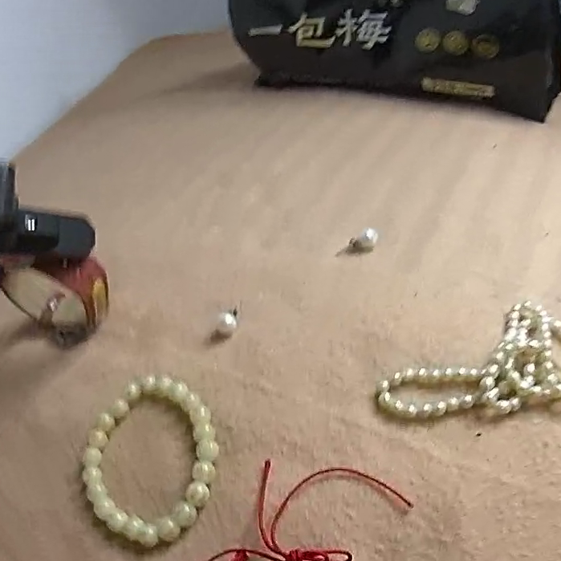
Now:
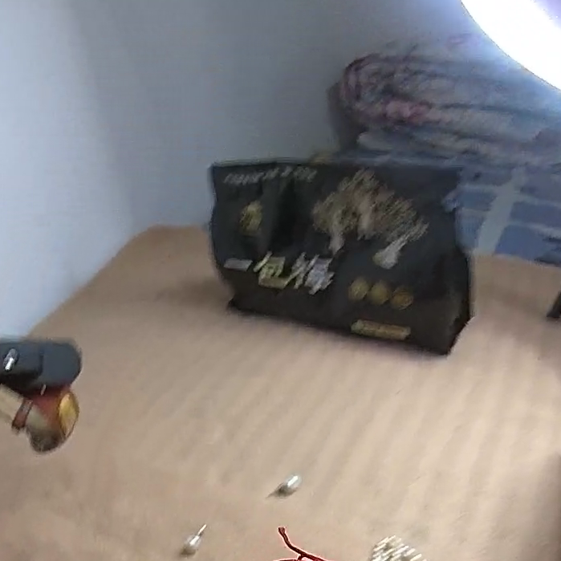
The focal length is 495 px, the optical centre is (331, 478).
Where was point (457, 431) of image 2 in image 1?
out of view
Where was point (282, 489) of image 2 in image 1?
[355, 244]
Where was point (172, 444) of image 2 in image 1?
[191, 215]
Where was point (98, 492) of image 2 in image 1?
hidden
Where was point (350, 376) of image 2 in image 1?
[426, 131]
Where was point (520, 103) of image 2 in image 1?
out of view
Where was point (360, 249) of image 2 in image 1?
out of view
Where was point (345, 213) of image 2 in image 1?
out of view
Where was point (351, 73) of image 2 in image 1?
out of view
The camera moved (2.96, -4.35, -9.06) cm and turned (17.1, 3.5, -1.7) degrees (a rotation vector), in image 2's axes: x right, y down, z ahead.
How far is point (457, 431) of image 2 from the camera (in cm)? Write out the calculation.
Same point in image 1: out of view, so can't triangulate
Depth by eye ≈ 32.3 cm
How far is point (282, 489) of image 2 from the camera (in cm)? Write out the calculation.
Same point in image 1: (355, 244)
Lens distortion: too large to triangulate
Depth by eye ≈ 30.3 cm
